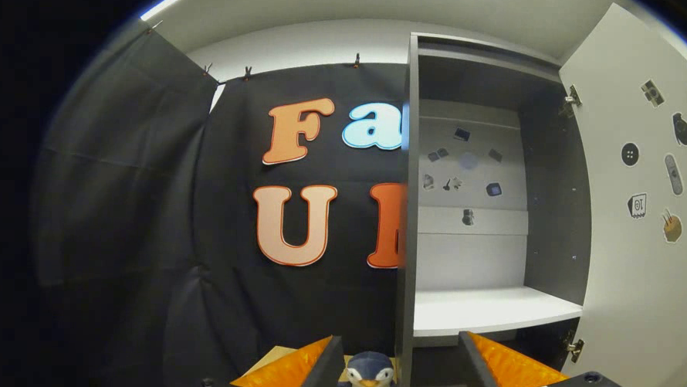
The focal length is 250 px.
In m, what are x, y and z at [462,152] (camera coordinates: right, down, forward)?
(0.324, -0.140, 0.624)

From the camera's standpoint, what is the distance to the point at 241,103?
964mm

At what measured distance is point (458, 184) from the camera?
1.993 feet

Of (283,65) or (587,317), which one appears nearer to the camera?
(587,317)

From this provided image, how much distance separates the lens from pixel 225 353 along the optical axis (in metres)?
0.759

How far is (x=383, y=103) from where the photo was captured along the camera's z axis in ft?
2.842

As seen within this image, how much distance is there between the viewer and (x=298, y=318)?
75.1 cm

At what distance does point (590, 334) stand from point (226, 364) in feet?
4.059

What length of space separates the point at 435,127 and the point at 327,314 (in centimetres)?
75.2

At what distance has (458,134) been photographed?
0.635 m

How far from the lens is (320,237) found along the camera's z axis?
79.3cm

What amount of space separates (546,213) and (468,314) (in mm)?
353

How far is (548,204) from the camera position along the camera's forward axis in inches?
17.21

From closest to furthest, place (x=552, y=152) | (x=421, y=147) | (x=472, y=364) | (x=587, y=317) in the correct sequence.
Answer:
(x=472, y=364) → (x=587, y=317) → (x=552, y=152) → (x=421, y=147)

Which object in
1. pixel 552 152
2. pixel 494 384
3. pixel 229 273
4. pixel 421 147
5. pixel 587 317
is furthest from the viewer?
pixel 229 273

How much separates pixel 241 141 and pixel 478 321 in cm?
101.0

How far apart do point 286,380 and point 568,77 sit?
0.685 m

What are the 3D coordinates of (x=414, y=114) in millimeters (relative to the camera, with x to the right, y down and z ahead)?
(107, -147, 368)

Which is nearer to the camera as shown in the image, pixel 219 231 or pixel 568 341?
pixel 568 341

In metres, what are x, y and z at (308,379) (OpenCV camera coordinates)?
(-0.023, 0.096, 0.084)

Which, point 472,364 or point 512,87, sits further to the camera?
point 512,87

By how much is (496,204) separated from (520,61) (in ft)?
1.442

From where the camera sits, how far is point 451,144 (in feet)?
2.079
